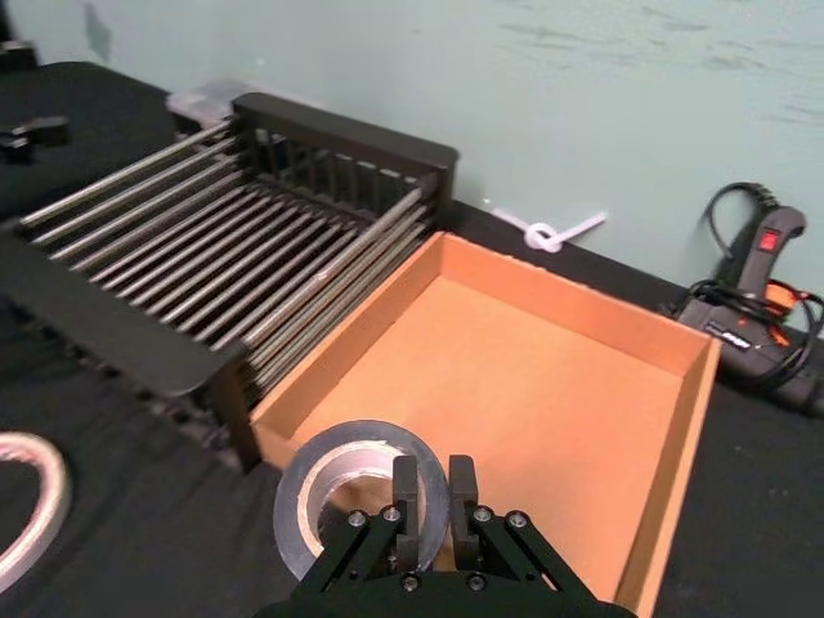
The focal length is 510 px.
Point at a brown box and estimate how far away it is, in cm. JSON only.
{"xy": [573, 392], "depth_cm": 32.4}
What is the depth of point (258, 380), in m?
0.265
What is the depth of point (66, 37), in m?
0.779
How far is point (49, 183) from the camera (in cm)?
50.0
